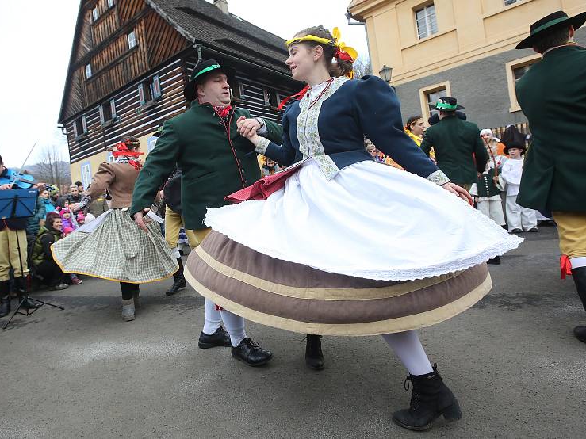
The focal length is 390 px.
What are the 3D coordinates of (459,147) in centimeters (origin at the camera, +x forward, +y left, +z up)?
(482, -205, 89)

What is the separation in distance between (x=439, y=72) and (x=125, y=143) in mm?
13468

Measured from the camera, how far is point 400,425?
1.83 meters

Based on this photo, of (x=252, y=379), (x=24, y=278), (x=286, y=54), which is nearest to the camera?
(x=252, y=379)

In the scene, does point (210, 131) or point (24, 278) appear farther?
point (24, 278)

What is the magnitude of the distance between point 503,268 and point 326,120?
3.74 meters

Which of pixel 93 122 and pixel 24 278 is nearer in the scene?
pixel 24 278

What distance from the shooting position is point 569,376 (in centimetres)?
216

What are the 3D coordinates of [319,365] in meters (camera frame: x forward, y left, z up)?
(2.49, -0.17, -0.94)

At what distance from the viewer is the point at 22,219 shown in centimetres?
530

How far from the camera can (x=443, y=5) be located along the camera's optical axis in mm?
14465

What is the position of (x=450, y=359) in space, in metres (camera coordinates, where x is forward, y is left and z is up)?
(2.50, -1.01, -0.90)

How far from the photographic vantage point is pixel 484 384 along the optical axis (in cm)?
216

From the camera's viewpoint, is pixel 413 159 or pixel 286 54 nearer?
pixel 413 159

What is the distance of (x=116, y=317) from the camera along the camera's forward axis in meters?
4.37

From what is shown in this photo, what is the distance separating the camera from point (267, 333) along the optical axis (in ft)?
10.6

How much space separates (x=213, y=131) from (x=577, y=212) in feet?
8.52

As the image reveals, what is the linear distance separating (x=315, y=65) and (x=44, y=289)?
658 cm

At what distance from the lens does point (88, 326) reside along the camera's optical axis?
4.13 m

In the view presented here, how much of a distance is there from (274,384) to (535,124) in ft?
8.43

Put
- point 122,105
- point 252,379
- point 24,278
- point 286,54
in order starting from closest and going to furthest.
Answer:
point 252,379 → point 24,278 → point 122,105 → point 286,54

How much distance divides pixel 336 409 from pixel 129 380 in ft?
4.86

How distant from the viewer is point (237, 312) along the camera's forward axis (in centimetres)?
166
